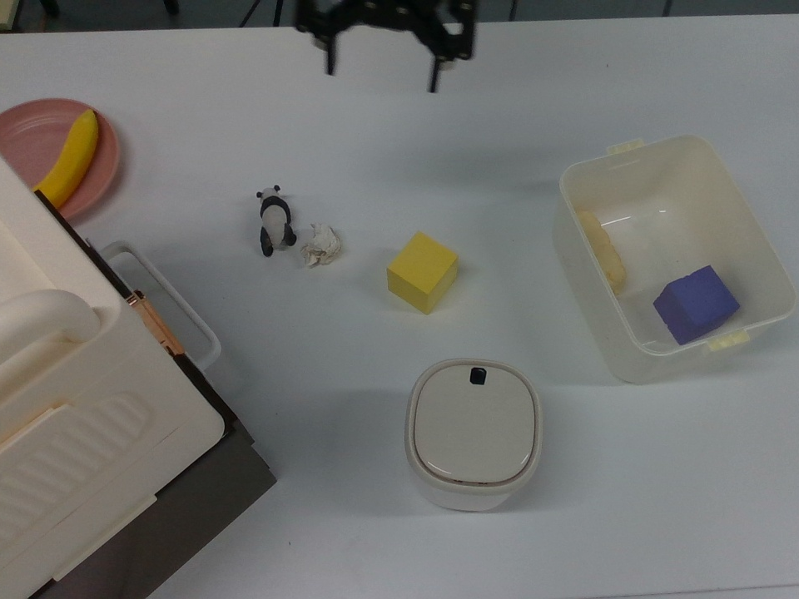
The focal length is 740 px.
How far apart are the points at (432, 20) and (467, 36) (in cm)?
3.4
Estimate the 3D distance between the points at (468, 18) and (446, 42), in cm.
4.1
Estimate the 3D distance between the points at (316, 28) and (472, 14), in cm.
13.4
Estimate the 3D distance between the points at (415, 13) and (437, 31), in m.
0.041
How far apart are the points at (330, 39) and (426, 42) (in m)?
0.082
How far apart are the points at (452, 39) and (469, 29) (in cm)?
3.2
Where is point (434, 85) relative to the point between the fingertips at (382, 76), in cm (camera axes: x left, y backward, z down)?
-4.6, 1.2, 1.2
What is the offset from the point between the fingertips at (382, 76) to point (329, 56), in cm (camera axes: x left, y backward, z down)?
4.4, 2.6, -0.9
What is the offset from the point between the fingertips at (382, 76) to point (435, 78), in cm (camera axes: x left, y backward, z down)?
-4.8, 1.9, 0.8
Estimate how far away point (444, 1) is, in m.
0.587
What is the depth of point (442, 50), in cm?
61.8
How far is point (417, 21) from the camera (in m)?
0.590
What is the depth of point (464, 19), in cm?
58.9
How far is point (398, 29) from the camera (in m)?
0.606
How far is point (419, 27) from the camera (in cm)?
59.4
